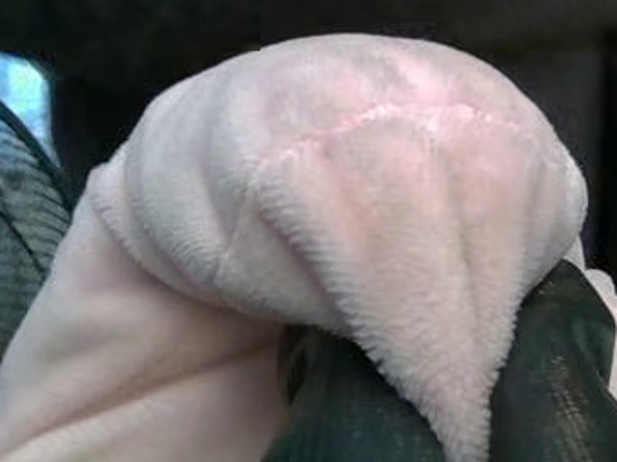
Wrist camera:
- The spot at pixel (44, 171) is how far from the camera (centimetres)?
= 36.0
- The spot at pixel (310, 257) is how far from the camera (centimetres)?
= 6.7
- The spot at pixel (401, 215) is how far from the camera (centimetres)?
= 6.5
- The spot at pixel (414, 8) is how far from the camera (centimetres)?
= 22.2
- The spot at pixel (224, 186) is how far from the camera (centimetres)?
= 7.4
